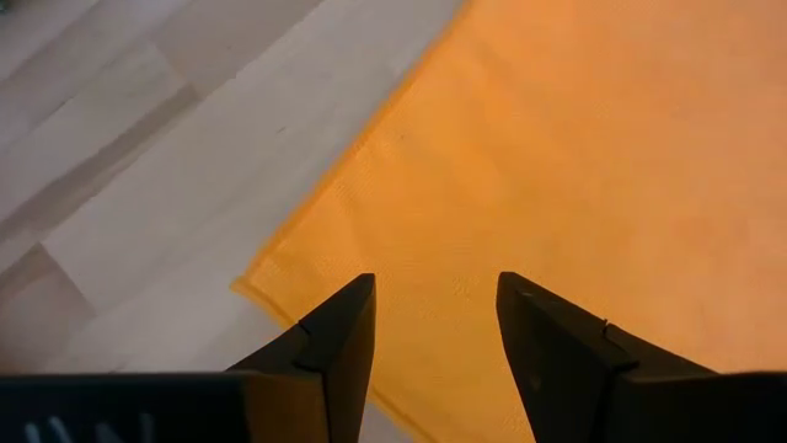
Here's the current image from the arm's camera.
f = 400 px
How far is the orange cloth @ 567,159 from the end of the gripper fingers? 12.4 cm
